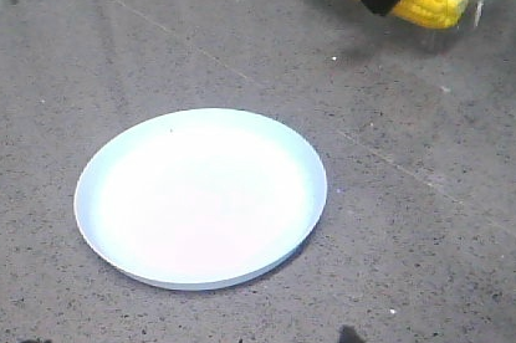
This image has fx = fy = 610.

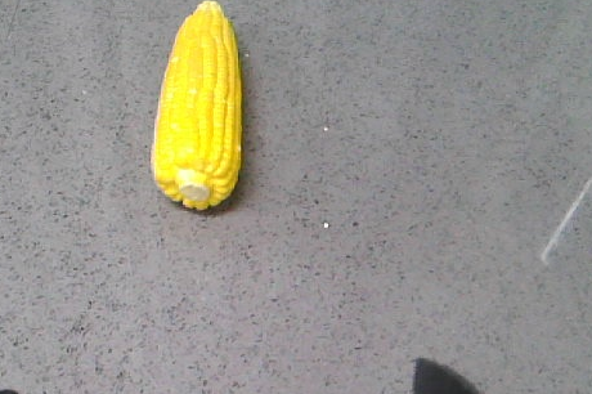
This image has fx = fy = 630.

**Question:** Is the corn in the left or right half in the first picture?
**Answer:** Right

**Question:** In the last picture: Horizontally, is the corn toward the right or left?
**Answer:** Left

